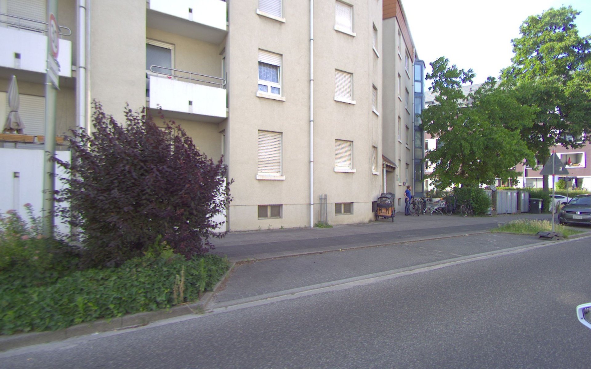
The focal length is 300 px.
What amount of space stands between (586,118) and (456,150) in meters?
11.6

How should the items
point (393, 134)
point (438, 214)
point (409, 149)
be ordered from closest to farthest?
point (438, 214) → point (393, 134) → point (409, 149)

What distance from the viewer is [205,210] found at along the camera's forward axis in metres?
4.95

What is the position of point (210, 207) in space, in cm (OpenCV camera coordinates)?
(-147, 33, 508)

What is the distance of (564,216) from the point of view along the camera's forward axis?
13.9 meters

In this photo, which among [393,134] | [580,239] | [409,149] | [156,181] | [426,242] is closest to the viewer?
[156,181]

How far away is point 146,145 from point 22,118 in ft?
22.0

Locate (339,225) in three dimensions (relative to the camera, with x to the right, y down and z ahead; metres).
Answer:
(1.56, 1.39, 11.21)

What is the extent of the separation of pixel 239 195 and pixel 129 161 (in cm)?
582

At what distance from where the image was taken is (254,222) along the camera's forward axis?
1045 centimetres

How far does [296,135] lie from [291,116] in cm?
70

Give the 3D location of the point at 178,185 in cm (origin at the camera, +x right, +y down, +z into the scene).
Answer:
(-178, -2, 454)

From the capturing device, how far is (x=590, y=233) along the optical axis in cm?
1067

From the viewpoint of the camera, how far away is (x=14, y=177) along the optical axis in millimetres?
7210

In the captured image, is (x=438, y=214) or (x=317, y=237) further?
(x=438, y=214)

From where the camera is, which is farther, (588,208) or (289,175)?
(588,208)

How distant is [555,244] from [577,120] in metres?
21.4

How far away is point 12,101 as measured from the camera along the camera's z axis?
7.23m

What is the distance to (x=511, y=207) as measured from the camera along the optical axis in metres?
21.4

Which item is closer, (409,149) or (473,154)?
(473,154)

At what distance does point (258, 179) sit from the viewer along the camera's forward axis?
10.5m

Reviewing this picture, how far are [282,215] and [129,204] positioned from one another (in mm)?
6906

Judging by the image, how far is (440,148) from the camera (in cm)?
2294
